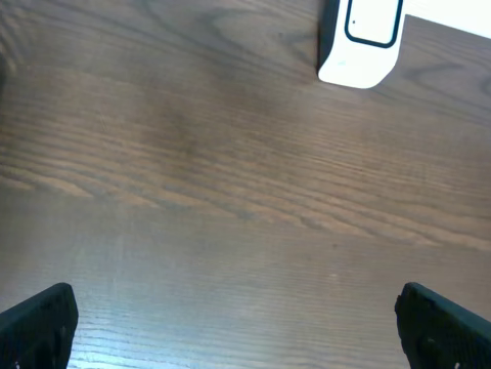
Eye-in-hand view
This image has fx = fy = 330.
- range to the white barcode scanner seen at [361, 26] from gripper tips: 41cm
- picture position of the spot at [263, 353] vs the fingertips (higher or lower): lower
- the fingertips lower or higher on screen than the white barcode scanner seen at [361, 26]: lower
